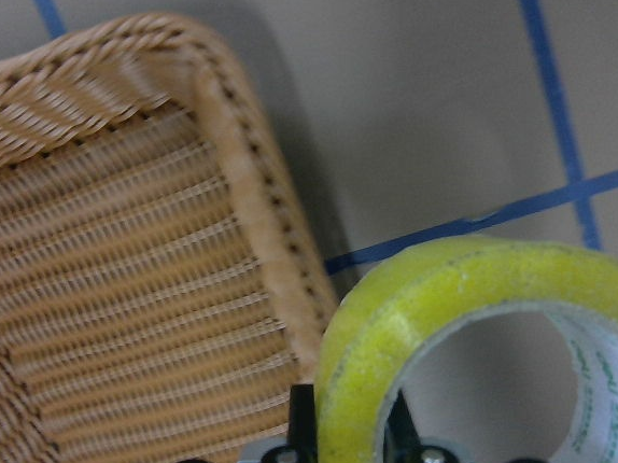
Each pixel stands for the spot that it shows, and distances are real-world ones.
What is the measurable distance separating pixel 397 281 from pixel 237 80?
11.5 centimetres

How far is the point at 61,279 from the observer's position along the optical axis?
0.293 meters

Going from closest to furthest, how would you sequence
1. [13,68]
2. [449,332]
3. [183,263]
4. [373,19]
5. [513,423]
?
[449,332], [13,68], [373,19], [183,263], [513,423]

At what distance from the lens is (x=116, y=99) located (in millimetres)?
248

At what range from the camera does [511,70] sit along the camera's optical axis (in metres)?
0.266

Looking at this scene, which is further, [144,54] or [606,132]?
[606,132]

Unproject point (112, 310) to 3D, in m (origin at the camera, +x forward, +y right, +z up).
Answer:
(0.297, -0.117, -0.047)

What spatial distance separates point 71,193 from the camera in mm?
281

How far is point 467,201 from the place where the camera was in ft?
0.929

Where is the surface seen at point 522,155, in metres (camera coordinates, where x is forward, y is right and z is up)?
(0.276, 0.118, 0.042)

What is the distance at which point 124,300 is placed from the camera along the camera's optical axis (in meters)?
0.295

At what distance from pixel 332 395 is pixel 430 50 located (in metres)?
0.201

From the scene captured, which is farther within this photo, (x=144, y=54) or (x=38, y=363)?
(x=38, y=363)

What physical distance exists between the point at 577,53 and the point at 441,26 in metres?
0.073

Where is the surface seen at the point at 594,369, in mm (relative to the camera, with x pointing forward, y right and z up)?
(177, 102, -49)

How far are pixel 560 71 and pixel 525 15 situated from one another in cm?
3.5

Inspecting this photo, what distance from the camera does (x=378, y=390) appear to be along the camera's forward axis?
131 millimetres

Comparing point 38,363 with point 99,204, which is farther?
point 38,363

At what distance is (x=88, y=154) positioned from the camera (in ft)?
0.905

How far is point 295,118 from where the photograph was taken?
10.86 inches

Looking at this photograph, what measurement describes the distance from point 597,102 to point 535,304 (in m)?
0.188

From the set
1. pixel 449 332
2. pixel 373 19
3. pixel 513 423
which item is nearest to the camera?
pixel 449 332

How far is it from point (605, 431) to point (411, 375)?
0.146 meters
